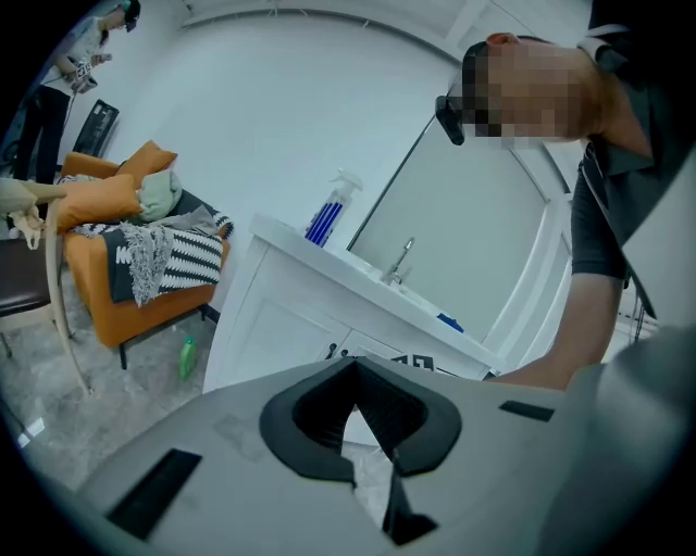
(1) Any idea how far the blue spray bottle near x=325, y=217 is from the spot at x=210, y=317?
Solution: 1046 millimetres.
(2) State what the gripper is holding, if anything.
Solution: The gripper doesn't appear to be holding anything.
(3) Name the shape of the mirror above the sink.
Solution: Rectangular
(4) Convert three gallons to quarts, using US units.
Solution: 12 quarts
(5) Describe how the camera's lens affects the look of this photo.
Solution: The wide fisheye lens bends straight lines and leaves dark, rounded corners.
